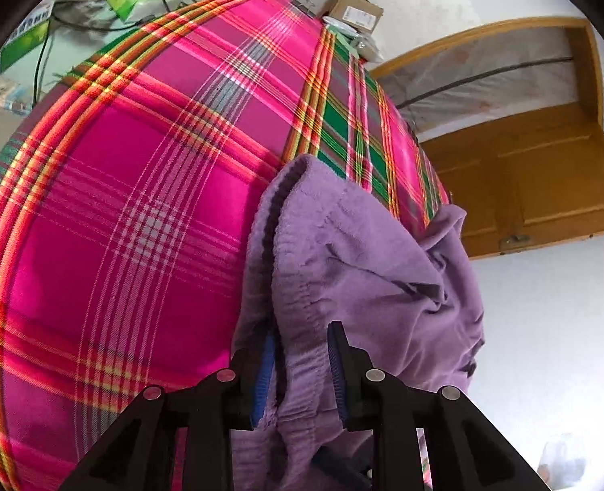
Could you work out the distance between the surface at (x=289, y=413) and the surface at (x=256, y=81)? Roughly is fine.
They're about 22cm apart.

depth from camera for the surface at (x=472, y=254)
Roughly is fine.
Estimated at 106cm.

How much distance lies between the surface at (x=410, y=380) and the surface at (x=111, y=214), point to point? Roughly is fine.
26cm

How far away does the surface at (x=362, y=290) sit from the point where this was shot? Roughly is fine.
Close to 18cm.

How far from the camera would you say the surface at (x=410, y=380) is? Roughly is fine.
The surface at (x=410, y=380) sits about 20cm away.

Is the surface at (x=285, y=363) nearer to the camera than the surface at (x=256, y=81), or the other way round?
Going with the surface at (x=285, y=363).

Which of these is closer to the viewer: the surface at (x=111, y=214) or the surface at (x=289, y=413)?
It looks like the surface at (x=111, y=214) is nearer.

